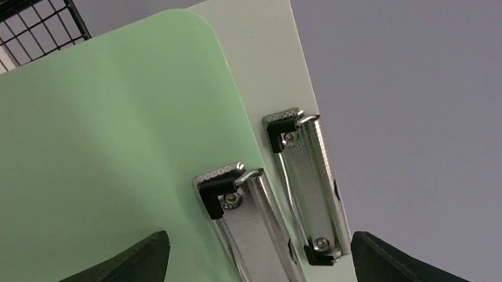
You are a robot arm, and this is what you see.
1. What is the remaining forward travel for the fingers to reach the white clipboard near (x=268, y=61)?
About 6.9 centimetres along the axis.
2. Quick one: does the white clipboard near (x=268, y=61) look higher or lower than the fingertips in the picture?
The white clipboard near (x=268, y=61) is higher in the picture.
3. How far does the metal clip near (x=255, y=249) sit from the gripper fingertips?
Around 0.5 centimetres, I'd say.
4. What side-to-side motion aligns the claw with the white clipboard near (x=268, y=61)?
My estimate is 0.5 centimetres to the right.
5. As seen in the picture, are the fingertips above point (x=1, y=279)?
Yes.
